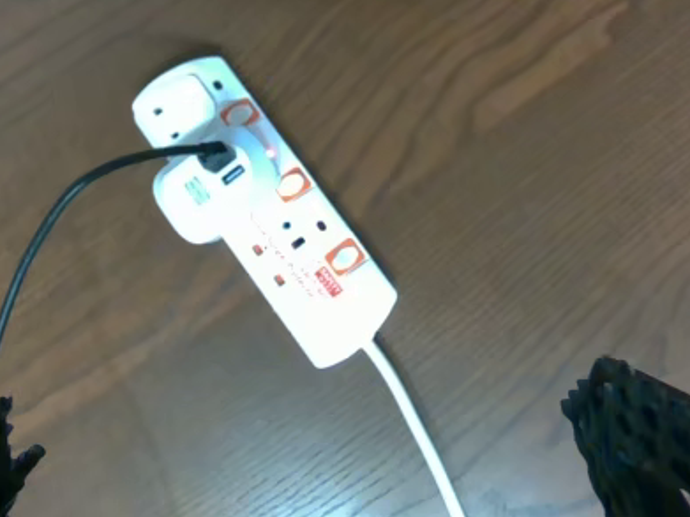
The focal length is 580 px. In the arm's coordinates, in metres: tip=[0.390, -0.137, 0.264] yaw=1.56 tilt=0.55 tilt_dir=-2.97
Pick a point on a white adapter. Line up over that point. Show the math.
White adapter: at (247, 200)
Going straight down, the gripper lands at: (320, 326)
Error right in the picture ≈ -0.040 m
Error up in the picture ≈ 0.073 m
Picture right, in the arm's axes = (cos(yaw), sin(yaw)) = (cos(1.56), sin(1.56)) = (0.011, 1.000)
Picture up, in the arm's axes = (-sin(yaw), cos(yaw)) = (-1.000, 0.011)
Move = error right × picture right + error up × picture up = -0.040 × (0.011, 1.000) + 0.073 × (-1.000, 0.011) = (-0.073, -0.039) m
New position = tip + move = (0.390, -0.137) + (-0.073, -0.039) = (0.317, -0.176) m
Distance to move = √((-0.073)² + (-0.039)²) = 0.083 m
Lined up already (within 0.02 m)? 0.083 ≥ 0.02, so no
